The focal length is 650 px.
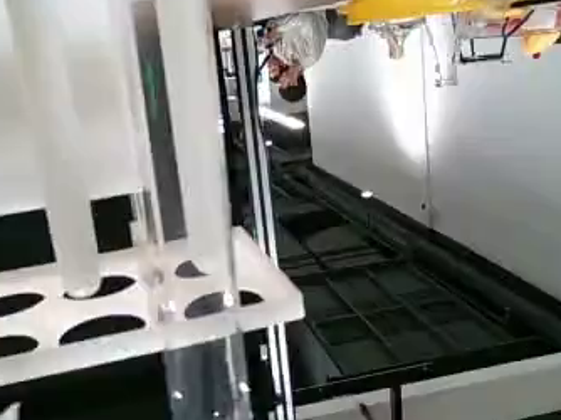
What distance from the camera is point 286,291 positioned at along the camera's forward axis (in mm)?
168

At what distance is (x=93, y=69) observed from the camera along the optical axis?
165 millimetres

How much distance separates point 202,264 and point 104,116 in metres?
0.054

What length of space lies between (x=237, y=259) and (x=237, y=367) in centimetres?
4.9

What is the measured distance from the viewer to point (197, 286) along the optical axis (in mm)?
144

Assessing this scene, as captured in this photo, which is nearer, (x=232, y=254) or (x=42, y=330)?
(x=232, y=254)

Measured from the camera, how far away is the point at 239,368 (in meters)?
0.154

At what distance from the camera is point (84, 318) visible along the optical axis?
0.566ft

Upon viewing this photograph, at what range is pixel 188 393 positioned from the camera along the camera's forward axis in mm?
151

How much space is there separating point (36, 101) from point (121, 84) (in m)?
0.044

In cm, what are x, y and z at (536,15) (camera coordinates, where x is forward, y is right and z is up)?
(96.3, 36.1, 27.5)

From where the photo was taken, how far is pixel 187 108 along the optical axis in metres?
0.133

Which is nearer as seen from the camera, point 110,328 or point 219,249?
point 219,249

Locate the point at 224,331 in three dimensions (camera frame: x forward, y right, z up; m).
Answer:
(0.148, -0.013, -0.028)

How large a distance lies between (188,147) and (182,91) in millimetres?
11

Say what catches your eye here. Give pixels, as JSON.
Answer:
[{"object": "clear glass tube", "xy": [204, 397]}]

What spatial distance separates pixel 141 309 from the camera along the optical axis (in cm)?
17.5
